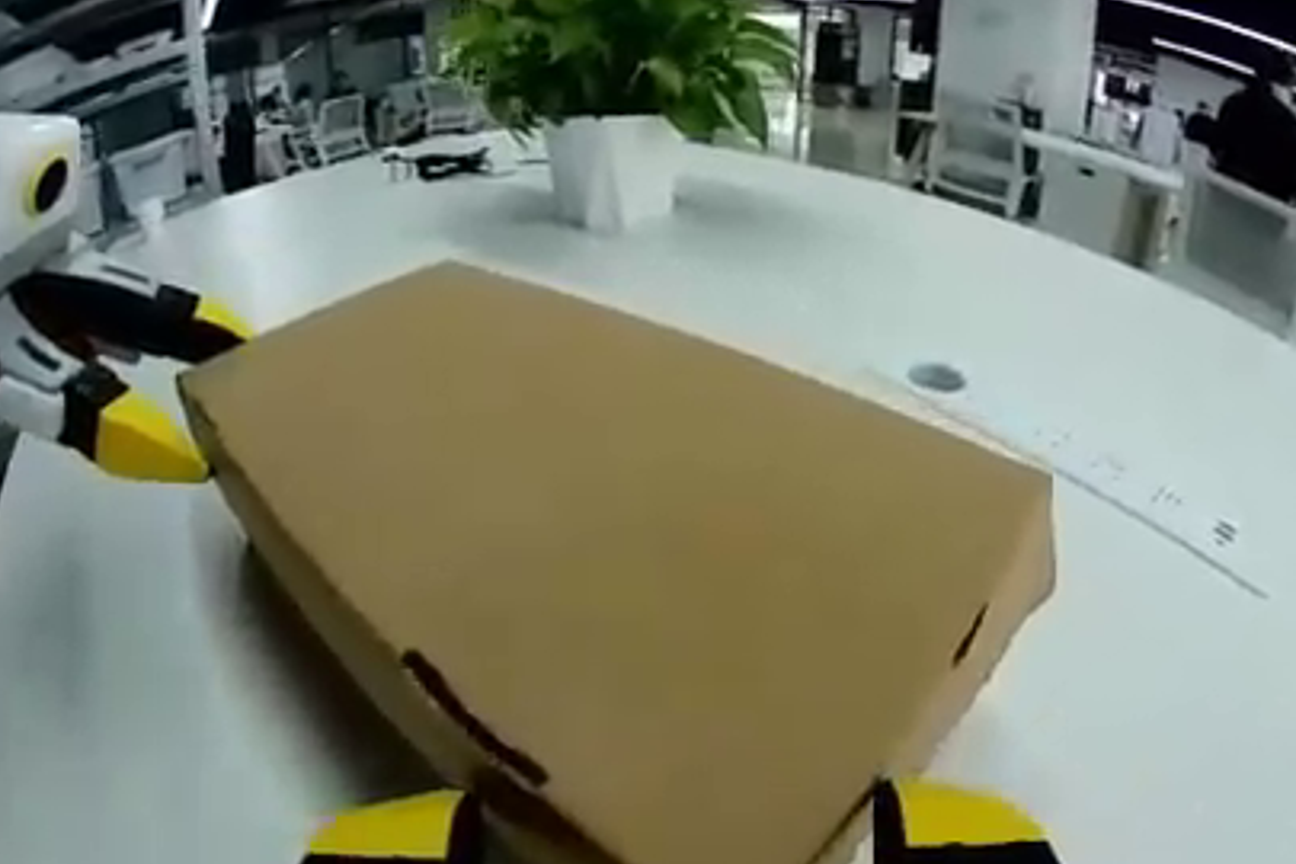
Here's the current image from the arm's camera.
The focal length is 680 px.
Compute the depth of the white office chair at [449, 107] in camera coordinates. 497cm.
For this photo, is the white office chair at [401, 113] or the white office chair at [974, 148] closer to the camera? Looks like the white office chair at [974, 148].
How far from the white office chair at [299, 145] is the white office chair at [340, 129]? Just about 46cm.
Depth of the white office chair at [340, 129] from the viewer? Maybe 448cm.
